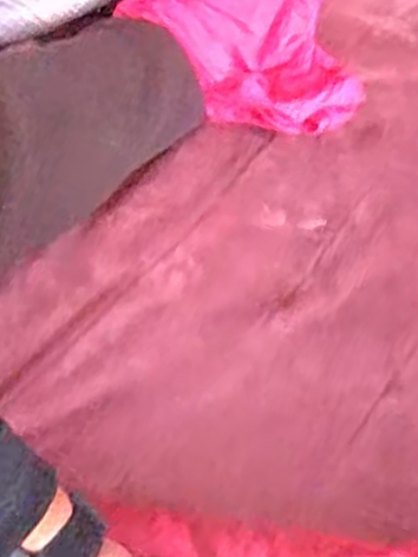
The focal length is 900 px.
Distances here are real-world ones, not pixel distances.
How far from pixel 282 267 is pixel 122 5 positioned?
0.29 metres

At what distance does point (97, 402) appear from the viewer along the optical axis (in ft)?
1.94

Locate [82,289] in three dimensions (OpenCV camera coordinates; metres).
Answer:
(-0.095, 0.008, 0.671)

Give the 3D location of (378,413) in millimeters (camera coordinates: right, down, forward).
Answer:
(112, 89, 608)

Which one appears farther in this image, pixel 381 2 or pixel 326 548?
pixel 381 2

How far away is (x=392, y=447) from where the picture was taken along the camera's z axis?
595mm

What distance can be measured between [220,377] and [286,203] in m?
0.17

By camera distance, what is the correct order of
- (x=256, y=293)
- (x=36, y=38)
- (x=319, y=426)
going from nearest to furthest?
(x=319, y=426), (x=256, y=293), (x=36, y=38)

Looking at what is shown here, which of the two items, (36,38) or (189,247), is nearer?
(189,247)

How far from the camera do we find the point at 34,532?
373mm

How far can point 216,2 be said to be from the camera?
785 millimetres

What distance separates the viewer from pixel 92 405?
23.16 inches

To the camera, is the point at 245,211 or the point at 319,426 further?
the point at 245,211

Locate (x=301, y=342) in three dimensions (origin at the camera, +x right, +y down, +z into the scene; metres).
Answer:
(0.066, 0.046, 0.649)

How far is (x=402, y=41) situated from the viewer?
0.84 meters

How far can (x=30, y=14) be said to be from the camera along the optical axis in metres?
0.81

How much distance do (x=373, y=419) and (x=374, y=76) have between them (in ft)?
1.14

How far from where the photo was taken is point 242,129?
2.524ft

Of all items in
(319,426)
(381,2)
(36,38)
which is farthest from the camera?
(381,2)

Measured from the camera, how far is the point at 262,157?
2.455 feet

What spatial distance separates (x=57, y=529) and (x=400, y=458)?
0.923ft

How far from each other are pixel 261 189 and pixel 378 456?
0.782 ft

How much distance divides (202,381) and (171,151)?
0.22m
